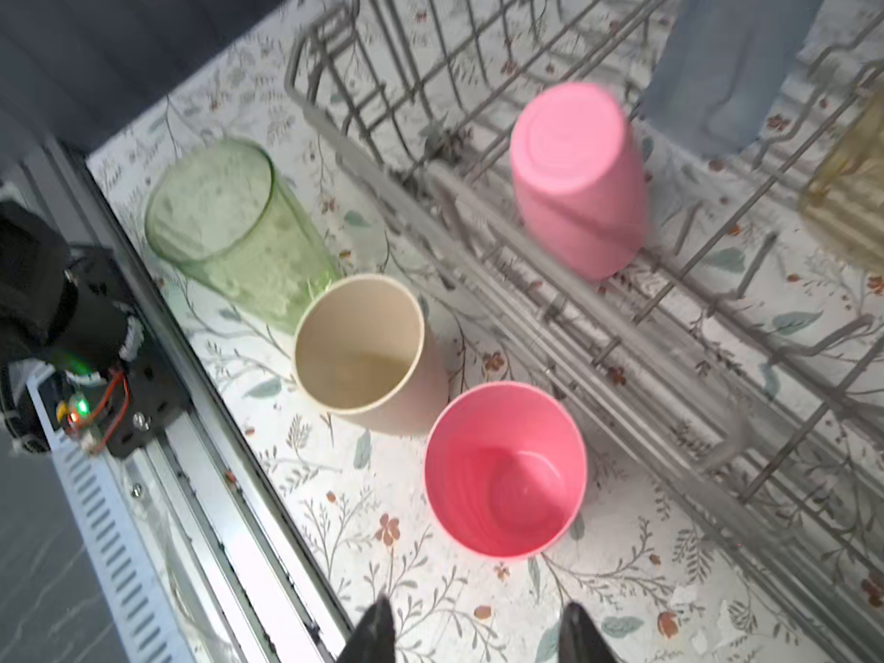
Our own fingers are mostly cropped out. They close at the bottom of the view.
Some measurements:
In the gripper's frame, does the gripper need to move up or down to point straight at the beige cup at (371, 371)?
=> down
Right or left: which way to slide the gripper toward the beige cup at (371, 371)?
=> left
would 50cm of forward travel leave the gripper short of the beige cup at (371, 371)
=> no
